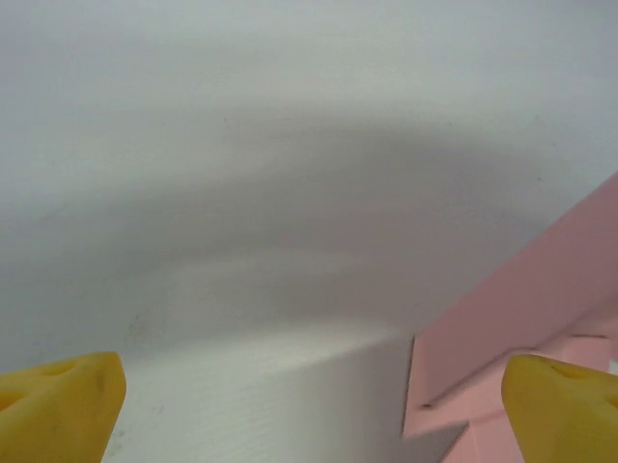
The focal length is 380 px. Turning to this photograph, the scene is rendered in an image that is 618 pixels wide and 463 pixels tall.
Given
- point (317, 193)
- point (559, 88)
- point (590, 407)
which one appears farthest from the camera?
point (559, 88)

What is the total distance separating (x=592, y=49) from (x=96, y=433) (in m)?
0.577

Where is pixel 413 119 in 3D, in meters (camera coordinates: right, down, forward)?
(0.089, -0.093, 0.311)

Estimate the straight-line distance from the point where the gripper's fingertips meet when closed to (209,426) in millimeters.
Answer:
126

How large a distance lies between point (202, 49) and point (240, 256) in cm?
15.9

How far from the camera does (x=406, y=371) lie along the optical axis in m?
0.230

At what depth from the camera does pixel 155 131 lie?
240 mm

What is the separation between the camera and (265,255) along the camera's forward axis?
231 millimetres

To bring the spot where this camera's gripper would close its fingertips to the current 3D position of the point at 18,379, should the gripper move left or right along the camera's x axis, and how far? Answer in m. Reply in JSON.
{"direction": "left", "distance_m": 0.060}

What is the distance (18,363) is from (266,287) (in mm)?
125

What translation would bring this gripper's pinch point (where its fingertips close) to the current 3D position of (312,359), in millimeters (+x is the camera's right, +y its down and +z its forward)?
(2, 39, 124)

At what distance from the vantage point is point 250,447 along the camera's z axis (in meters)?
0.191

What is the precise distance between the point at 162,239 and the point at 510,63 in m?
0.375

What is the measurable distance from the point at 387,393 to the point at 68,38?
303mm

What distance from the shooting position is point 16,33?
23.7 cm

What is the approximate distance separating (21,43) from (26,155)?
0.266 ft

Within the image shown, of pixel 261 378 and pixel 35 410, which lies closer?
pixel 35 410

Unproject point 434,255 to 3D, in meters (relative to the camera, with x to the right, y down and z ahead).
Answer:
(0.091, 0.017, 0.268)

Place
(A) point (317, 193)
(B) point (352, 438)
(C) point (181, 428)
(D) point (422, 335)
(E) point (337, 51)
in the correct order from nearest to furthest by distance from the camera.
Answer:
1. (C) point (181, 428)
2. (B) point (352, 438)
3. (D) point (422, 335)
4. (A) point (317, 193)
5. (E) point (337, 51)

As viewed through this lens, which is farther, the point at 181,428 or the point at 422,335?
the point at 422,335

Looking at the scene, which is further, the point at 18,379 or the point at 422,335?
the point at 422,335

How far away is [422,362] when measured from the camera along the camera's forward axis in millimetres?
219

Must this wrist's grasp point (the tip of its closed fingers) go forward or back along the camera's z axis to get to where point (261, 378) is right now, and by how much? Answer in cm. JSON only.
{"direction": "forward", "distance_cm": 11.2}

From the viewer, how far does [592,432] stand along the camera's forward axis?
0.064 meters

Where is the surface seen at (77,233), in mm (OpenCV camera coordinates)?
(-124, 1, 205)

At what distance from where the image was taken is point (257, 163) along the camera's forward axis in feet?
0.829

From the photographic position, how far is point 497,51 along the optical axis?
38.0cm
